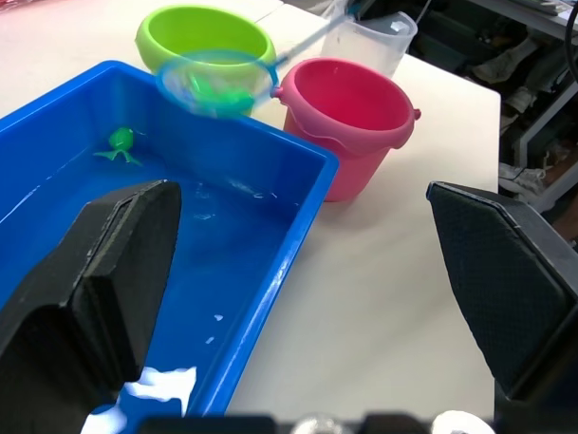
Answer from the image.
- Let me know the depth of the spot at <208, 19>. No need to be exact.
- About 0.35 m.
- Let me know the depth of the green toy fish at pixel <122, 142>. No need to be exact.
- About 0.30 m.
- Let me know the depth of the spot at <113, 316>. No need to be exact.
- About 0.06 m.
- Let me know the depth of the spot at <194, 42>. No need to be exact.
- About 0.35 m.
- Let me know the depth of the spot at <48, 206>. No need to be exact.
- About 0.26 m.
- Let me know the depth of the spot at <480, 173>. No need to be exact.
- About 0.46 m.
